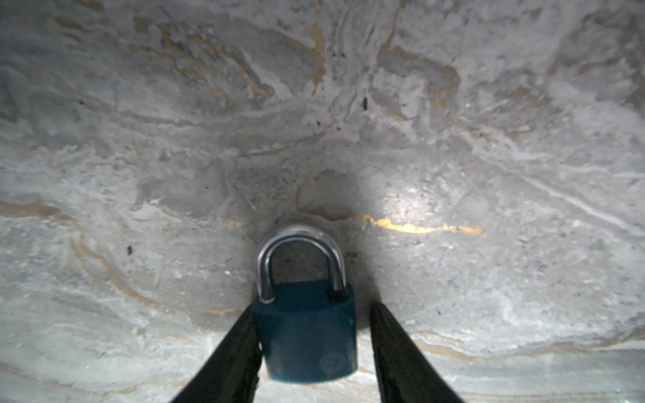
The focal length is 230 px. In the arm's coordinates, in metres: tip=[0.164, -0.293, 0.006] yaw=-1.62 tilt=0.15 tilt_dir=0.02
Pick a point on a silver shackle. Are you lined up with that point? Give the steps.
Silver shackle: at (303, 232)
Where the gripper would land: (315, 318)
Gap right in the image ~ -0.004 m
Gap up in the image ~ 0.040 m
Image right, in the arm's axes = (cos(yaw), sin(yaw)) = (cos(-1.62), sin(-1.62)) = (-0.049, -0.999)
Image up, in the arm's axes = (-sin(yaw), cos(yaw)) = (0.999, -0.049)
Move = gap right * image right + gap up * image up = -0.004 * (-0.049, -0.999) + 0.040 * (0.999, -0.049) = (0.040, 0.002) m
Goal = tip + move = (0.164, -0.293) + (0.040, 0.002) = (0.204, -0.291) m
Length of the move = sqrt(0.040**2 + 0.002**2) = 0.040 m
Lined up (within 0.02 m)? 0.040 >= 0.02, so no
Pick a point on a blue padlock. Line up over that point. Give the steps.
Blue padlock: at (303, 312)
Where the gripper would land: (315, 318)
Gap right in the image ~ -0.004 m
Gap up in the image ~ 0.013 m
Image right, in the arm's axes = (cos(yaw), sin(yaw)) = (cos(-1.62), sin(-1.62)) = (-0.049, -0.999)
Image up, in the arm's axes = (-sin(yaw), cos(yaw)) = (0.999, -0.049)
Move = gap right * image right + gap up * image up = -0.004 * (-0.049, -0.999) + 0.013 * (0.999, -0.049) = (0.013, 0.003) m
Goal = tip + move = (0.164, -0.293) + (0.013, 0.003) = (0.177, -0.290) m
Length of the move = sqrt(0.013**2 + 0.003**2) = 0.013 m
Already lined up (within 0.02 m)? 0.013 < 0.02, so yes
